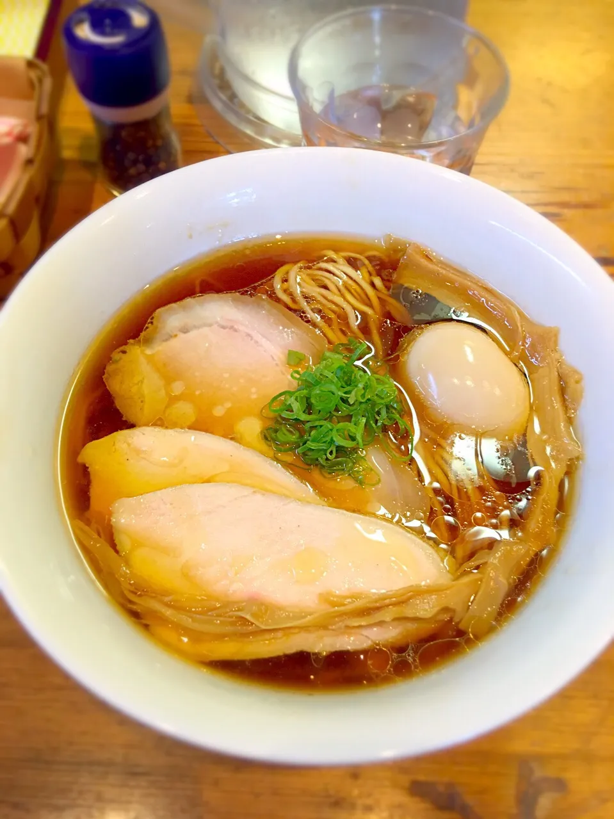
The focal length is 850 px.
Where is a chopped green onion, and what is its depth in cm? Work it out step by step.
Location: (340, 413)
Endpoints: (264, 407), (405, 420)
Span in pixels = √((405 - 264)² + (420 - 407)²) = 142 px
Actual span ≈ 5.0 cm
Depth = focal length × actual span / span in pixels = 850 × 5.0 / 142 = 29.9 cm
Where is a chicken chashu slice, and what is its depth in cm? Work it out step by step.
Location: (271, 562)
Endpoints: (114, 530), (445, 584)
Span in pixels = √((445 - 114)² + (584 - 530)²) = 335 px
Actual span ≈ 11.0 cm
Depth = focal length × actual span / span in pixels = 850 × 11.0 / 335 = 27.9 cm
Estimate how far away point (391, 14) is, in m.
0.424
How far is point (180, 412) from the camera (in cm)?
31.6
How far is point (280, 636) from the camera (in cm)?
26.7
